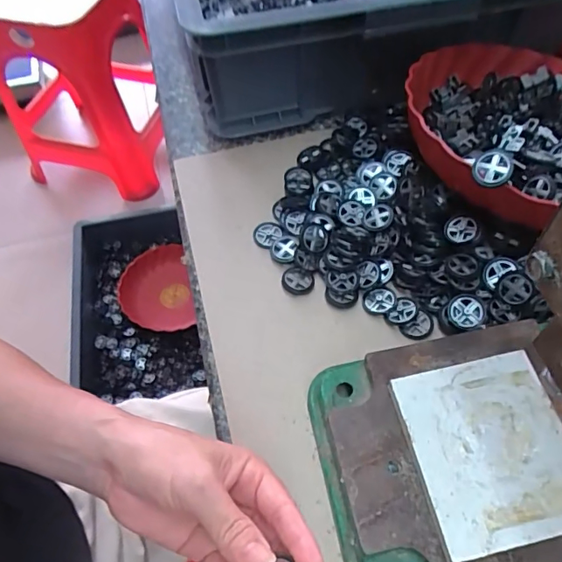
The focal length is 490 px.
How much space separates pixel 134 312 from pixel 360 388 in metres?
0.932

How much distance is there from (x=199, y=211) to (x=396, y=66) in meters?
0.241

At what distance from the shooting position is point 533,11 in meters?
0.457

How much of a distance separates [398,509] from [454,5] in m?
0.413

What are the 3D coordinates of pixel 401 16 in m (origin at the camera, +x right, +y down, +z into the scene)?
(0.106, -0.232, 0.431)

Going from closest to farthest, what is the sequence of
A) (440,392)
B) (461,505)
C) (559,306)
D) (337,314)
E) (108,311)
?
(559,306)
(461,505)
(440,392)
(337,314)
(108,311)

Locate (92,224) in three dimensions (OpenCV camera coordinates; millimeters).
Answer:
(-452, -136, 1208)

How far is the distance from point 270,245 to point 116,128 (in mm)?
1019

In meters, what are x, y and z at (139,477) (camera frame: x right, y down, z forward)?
(-0.076, 0.106, 0.267)

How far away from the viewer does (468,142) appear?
0.398 m

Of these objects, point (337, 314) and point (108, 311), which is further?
point (108, 311)

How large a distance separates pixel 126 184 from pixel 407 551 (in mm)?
1279

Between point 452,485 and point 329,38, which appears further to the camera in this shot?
point 329,38

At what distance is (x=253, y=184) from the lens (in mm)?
479

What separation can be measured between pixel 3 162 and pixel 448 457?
1625mm

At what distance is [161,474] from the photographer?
259mm

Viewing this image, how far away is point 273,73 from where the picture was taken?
1.558ft

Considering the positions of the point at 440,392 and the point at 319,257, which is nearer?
the point at 440,392

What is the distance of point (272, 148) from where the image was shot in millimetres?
515

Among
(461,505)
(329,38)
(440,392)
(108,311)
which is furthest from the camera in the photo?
(108,311)

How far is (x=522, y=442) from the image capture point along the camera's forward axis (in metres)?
0.284

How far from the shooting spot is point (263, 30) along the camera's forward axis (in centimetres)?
41.9

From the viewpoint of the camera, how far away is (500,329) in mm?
341
